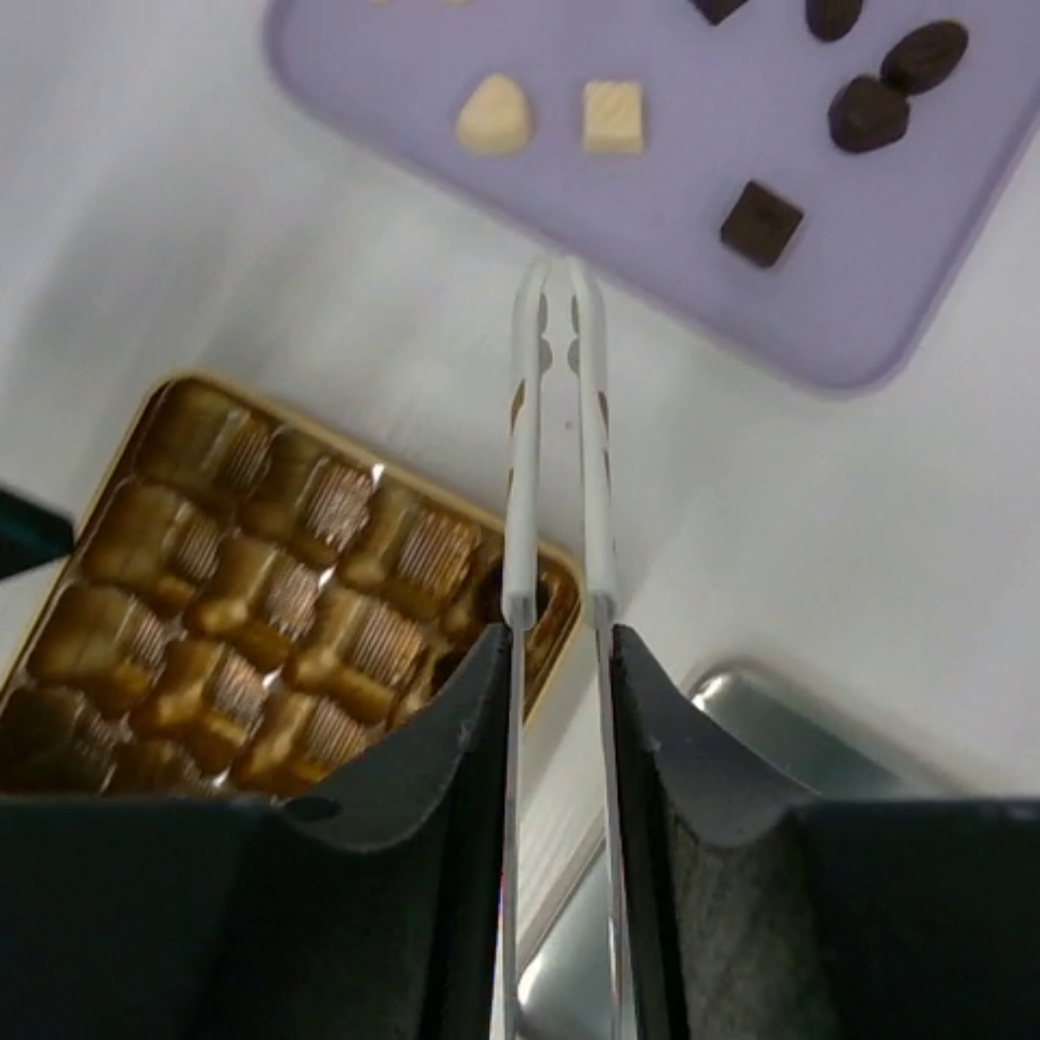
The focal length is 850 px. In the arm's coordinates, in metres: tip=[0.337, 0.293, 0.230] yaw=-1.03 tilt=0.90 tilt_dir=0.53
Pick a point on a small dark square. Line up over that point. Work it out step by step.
Small dark square: pixel (763, 222)
Going straight down, the gripper lands at: (559, 590)
Offset right in the picture ≈ 0.086 m
Offset up in the picture ≈ 0.151 m
Picture right, in the arm's axes = (cos(yaw), sin(yaw)) = (cos(-1.03), sin(-1.03)) = (0.515, -0.857)
Picture up, in the arm's axes = (-sin(yaw), cos(yaw)) = (0.857, 0.515)
Move = offset right × picture right + offset up × picture up = 0.086 × (0.515, -0.857) + 0.151 × (0.857, 0.515) = (0.174, 0.004) m
Target = tip + move = (0.337, 0.293) + (0.174, 0.004) = (0.511, 0.297) m
Distance to move = √(0.174² + 0.004²) = 0.174 m
Lined up already (within 0.02 m)? 0.174 ≥ 0.02, so no
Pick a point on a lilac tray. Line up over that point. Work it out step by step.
Lilac tray: pixel (739, 92)
Going straight down, the gripper lands at: (559, 590)
Offset right in the picture ≈ 0.079 m
Offset up in the picture ≈ 0.214 m
Picture right, in the arm's axes = (cos(yaw), sin(yaw)) = (cos(-1.03), sin(-1.03)) = (0.515, -0.857)
Picture up, in the arm's axes = (-sin(yaw), cos(yaw)) = (0.857, 0.515)
Move = offset right × picture right + offset up × picture up = 0.079 × (0.515, -0.857) + 0.214 × (0.857, 0.515) = (0.224, 0.043) m
Target = tip + move = (0.337, 0.293) + (0.224, 0.043) = (0.561, 0.336) m
Distance to move = √(0.224² + 0.043²) = 0.228 m
Lined up already (within 0.02 m)? 0.228 ≥ 0.02, so no
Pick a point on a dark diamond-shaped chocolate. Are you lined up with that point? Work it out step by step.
Dark diamond-shaped chocolate: pixel (869, 118)
Going straight down, the gripper lands at: (559, 590)
Offset right in the picture ≈ 0.131 m
Offset up in the picture ≈ 0.195 m
Picture right, in the arm's axes = (cos(yaw), sin(yaw)) = (cos(-1.03), sin(-1.03)) = (0.515, -0.857)
Picture up, in the arm's axes = (-sin(yaw), cos(yaw)) = (0.857, 0.515)
Move = offset right × picture right + offset up × picture up = 0.131 × (0.515, -0.857) + 0.195 × (0.857, 0.515) = (0.235, -0.012) m
Target = tip + move = (0.337, 0.293) + (0.235, -0.012) = (0.572, 0.281) m
Distance to move = √(0.235² + (-0.012)²) = 0.235 m
Lined up (within 0.02 m)? 0.235 ≥ 0.02, so no
